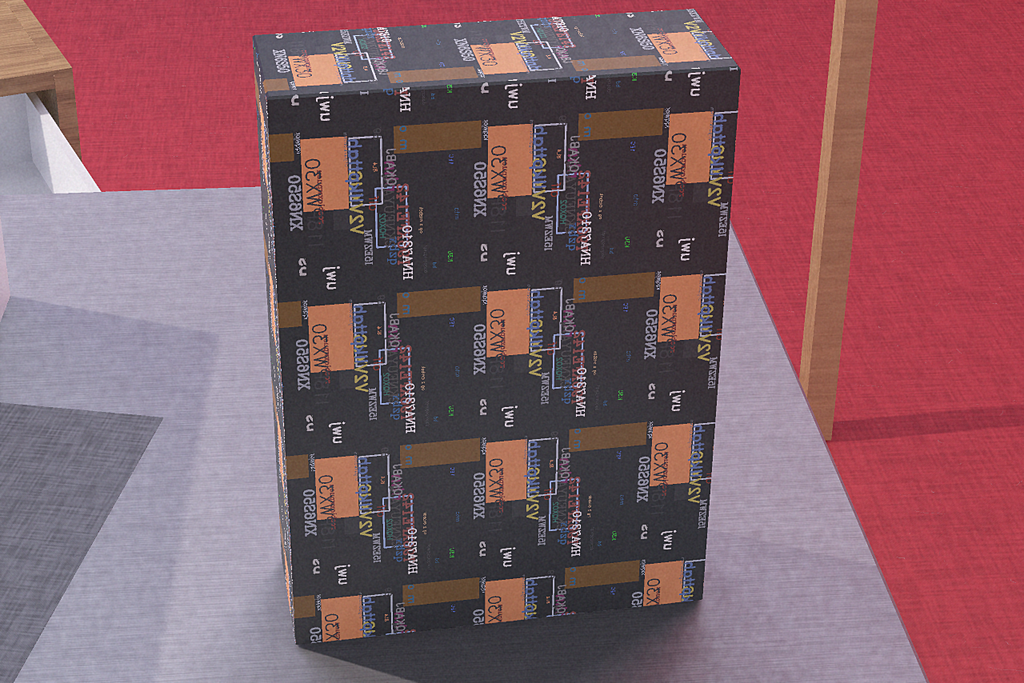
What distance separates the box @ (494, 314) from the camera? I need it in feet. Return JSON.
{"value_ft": 2.3}
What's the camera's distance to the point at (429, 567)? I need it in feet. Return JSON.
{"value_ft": 2.4}
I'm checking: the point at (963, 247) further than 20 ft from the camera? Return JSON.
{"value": false}
